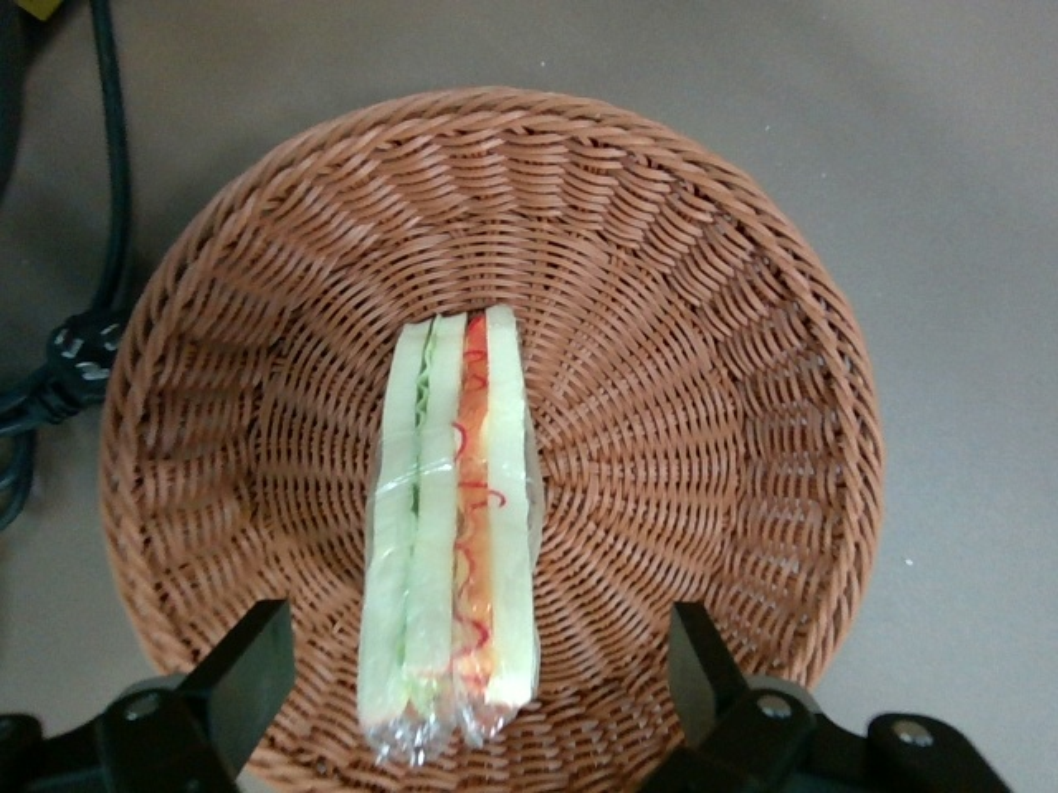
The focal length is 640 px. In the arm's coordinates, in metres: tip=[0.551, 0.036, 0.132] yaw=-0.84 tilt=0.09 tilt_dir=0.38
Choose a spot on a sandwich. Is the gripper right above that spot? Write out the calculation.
Sandwich: pixel (450, 529)
Spot straight below the gripper: (488, 580)
Gap right in the picture: about -0.012 m
Gap up in the picture: about 0.012 m
Picture right, in the arm's axes = (cos(yaw), sin(yaw)) = (cos(-0.84), sin(-0.84)) = (0.667, -0.745)
Picture up, in the arm's axes = (-sin(yaw), cos(yaw)) = (0.745, 0.667)
Move = gap right * picture right + gap up * picture up = -0.012 * (0.667, -0.745) + 0.012 * (0.745, 0.667) = (0.001, 0.017) m
Goal = tip + move = (0.551, 0.036) + (0.001, 0.017) = (0.552, 0.053) m
Distance to move = sqrt(0.001^2 + 0.017^2) = 0.017 m
Lined up (within 0.02 m)? 0.017 < 0.02, so yes
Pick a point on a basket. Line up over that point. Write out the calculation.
Basket: pixel (728, 331)
Spot straight below the gripper: (488, 580)
Gap right in the picture: about 0.099 m
Gap up in the picture: about 0.073 m
Picture right, in the arm's axes = (cos(yaw), sin(yaw)) = (cos(-0.84), sin(-0.84)) = (0.667, -0.745)
Picture up, in the arm's axes = (-sin(yaw), cos(yaw)) = (0.745, 0.667)
Move = gap right * picture right + gap up * picture up = 0.099 * (0.667, -0.745) + 0.073 * (0.745, 0.667) = (0.120, -0.025) m
Goal = tip + move = (0.551, 0.036) + (0.120, -0.025) = (0.671, 0.011) m
Distance to move = sqrt(0.120^2 + (-0.025)^2) = 0.123 m
Lined up to begin with (within 0.02 m)? 0.123 >= 0.02, so no
